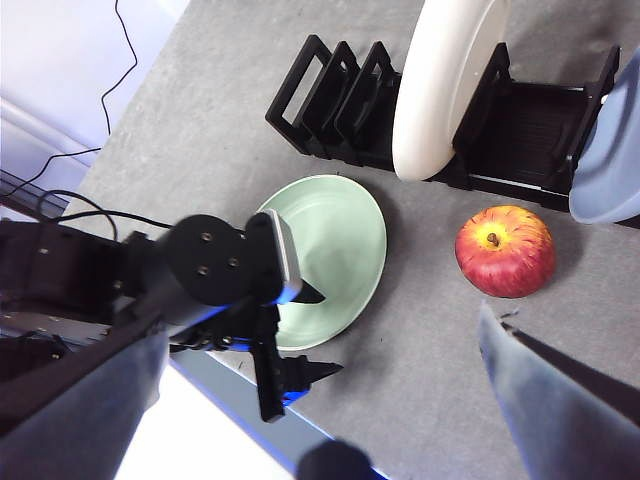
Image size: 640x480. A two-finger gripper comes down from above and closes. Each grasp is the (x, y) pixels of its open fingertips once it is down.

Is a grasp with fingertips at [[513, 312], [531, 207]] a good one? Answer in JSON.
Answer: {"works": true}

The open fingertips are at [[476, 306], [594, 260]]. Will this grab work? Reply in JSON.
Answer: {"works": false, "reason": "slips"}

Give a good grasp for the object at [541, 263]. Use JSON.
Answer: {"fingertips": [[455, 281], [562, 229]]}

